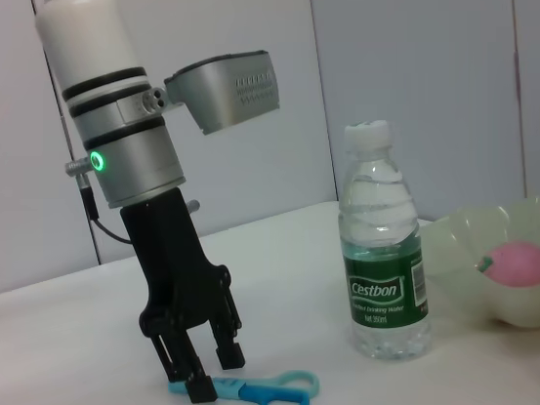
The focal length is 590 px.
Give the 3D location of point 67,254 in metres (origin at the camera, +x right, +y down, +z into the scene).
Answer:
(-0.283, 0.073, 0.829)

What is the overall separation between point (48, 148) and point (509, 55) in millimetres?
576

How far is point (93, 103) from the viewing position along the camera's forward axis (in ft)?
1.206

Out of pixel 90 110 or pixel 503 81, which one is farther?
pixel 503 81

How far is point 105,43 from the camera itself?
36.7 cm

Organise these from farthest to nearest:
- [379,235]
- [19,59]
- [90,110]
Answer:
[19,59], [379,235], [90,110]

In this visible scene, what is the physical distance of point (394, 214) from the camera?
0.422 metres

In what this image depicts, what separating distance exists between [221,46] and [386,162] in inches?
20.16

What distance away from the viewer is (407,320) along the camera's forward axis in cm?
43.7

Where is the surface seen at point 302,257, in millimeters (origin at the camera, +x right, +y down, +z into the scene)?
(40, 68, 729)

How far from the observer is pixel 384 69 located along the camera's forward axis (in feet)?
2.602

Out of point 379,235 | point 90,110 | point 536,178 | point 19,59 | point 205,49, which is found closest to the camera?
point 90,110

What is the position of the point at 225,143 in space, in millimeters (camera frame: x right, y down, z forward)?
(-68, -89, 899)

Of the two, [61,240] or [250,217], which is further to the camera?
[250,217]

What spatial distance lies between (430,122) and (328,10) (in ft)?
0.835

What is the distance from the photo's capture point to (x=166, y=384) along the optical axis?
1.531 feet

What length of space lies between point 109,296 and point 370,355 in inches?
14.39

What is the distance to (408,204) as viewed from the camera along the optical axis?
16.85 inches

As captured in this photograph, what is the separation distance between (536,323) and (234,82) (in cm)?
28.5

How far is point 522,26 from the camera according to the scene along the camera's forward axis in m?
0.579

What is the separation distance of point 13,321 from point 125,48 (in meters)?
0.425

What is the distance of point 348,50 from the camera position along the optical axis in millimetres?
859

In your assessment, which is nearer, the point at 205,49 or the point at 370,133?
the point at 370,133
